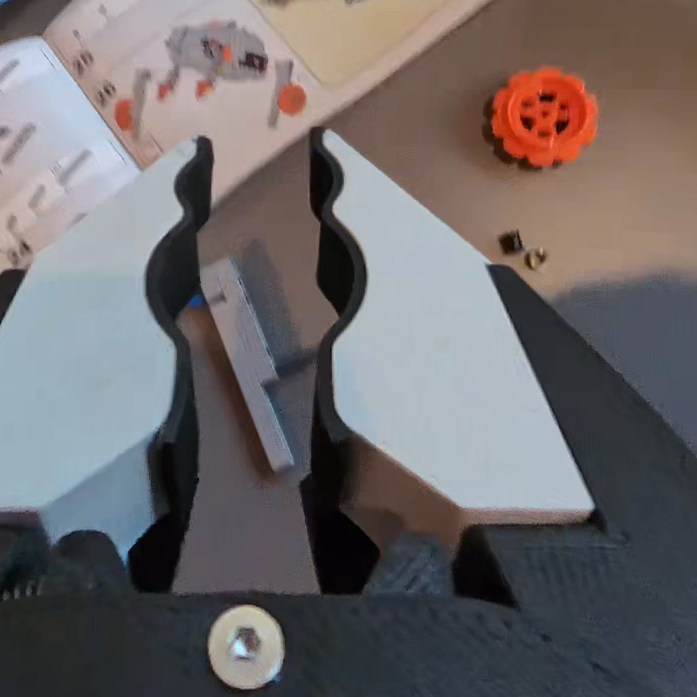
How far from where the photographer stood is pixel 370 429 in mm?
76

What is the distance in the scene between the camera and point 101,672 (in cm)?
5.4

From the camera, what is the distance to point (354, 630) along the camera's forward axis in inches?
2.30

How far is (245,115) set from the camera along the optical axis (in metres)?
0.260

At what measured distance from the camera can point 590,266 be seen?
0.265 m

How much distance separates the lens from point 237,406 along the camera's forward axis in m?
0.274

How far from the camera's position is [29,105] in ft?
0.844
